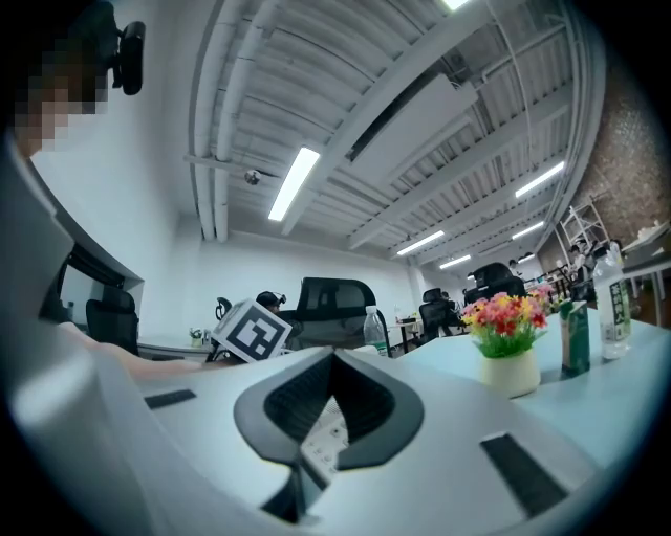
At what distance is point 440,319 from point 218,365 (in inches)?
101.94

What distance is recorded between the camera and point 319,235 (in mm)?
3437

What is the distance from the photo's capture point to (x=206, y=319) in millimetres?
1984

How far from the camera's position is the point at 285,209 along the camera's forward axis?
6.439 ft

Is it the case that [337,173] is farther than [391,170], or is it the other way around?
[337,173]

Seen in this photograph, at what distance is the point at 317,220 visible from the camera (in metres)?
3.068

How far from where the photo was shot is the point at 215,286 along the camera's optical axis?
87.18 inches

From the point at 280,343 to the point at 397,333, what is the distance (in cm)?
407.0

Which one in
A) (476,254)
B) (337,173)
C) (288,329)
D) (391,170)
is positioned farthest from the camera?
(476,254)

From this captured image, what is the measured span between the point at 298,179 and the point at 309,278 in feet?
4.644

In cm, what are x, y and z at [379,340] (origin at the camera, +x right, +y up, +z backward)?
(11.9, -20.9, -41.5)

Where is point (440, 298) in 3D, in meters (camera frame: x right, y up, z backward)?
(1.503, -0.460, -2.022)

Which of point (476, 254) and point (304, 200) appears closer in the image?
point (304, 200)

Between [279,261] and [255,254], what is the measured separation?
1.510 ft

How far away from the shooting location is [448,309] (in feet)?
6.604

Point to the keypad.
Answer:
[321, 434]

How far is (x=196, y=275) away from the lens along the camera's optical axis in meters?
2.084

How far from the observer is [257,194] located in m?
2.361
